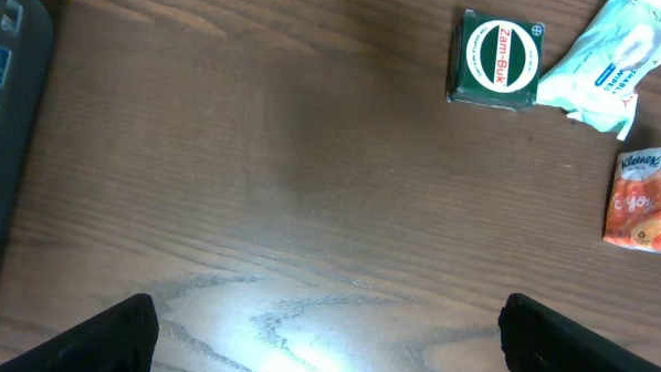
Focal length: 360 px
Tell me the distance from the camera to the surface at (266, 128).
That's 28.4 cm.
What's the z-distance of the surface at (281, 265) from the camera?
27.6 cm, roughly.
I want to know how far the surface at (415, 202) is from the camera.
Estimated at 28.3 cm.
